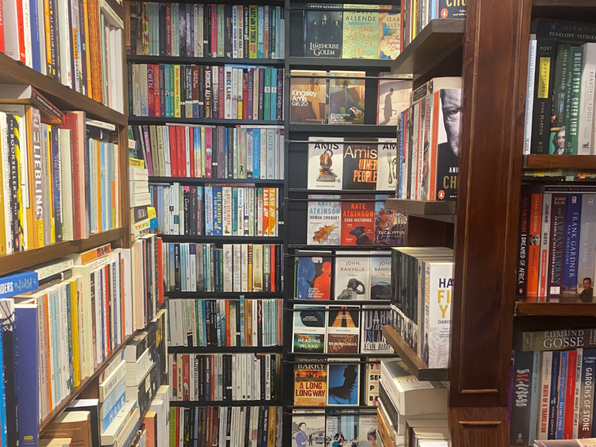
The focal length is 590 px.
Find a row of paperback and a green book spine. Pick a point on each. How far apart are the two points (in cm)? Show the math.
Row of paperback: at (205, 91), depth ≈ 211.5 cm
Green book spine: at (573, 100), depth ≈ 119.4 cm
Difference in the image plane ≈ 92.3 cm
Depth difference = 211.5 − 119.4 = 92.1 cm
Straight-line distance = √(difference in the image plane² + depth difference²) = √(92.3² + 92.1²) = 130.4 cm
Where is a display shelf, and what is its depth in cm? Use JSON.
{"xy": [204, 60], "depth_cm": 209.0}
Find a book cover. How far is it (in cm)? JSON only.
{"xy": [346, 98], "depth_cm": 206.7}
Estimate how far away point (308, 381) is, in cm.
210.9
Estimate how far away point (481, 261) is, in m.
1.195
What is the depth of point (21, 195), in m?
1.130
